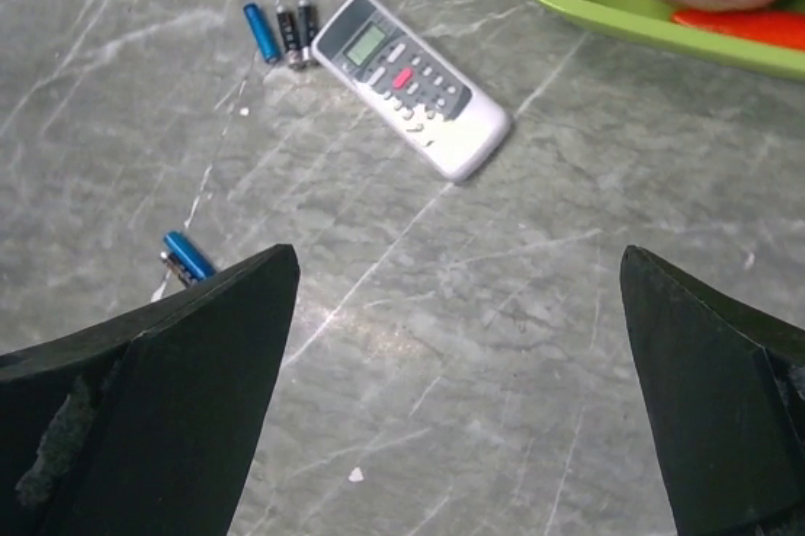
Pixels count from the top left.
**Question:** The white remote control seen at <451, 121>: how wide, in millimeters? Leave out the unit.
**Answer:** 50

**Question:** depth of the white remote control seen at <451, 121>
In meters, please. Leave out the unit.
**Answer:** 0.340

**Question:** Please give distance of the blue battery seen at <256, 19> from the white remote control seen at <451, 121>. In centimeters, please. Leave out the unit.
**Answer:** 15.6

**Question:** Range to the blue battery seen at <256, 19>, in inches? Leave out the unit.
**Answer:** 14.9

